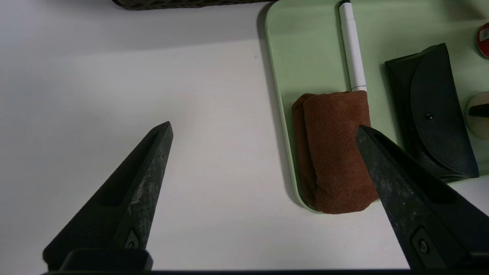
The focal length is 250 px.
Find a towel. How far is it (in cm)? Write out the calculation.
Location: (335, 152)
Opposite edges: (328, 94), (341, 213)
Apparent size = √((341 - 328)² + (213 - 94)²) = 120 px
Actual size ≈ 12.5 cm
Distance from the camera = focal length × actual size / apparent size = 250 × 12.5 / 120 = 26.0 cm
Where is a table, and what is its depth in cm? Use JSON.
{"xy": [153, 96], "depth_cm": 27.9}
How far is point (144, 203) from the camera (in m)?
0.09
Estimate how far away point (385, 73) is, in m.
0.33
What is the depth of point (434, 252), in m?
0.07
